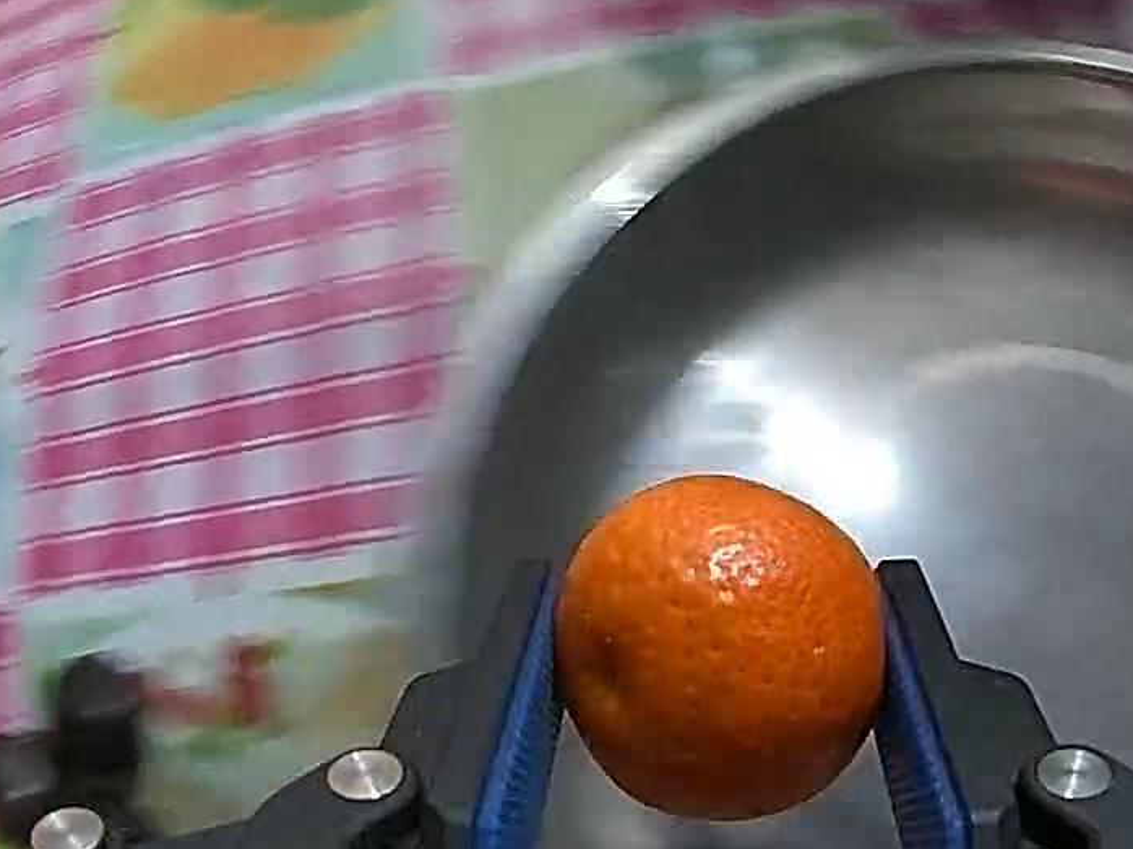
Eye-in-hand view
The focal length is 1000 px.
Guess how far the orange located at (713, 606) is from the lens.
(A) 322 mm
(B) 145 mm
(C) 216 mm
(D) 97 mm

D

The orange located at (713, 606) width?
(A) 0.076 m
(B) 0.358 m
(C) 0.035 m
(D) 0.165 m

C

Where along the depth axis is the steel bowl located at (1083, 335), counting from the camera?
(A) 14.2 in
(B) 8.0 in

B

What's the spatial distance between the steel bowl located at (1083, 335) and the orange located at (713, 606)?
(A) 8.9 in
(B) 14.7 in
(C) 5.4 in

C

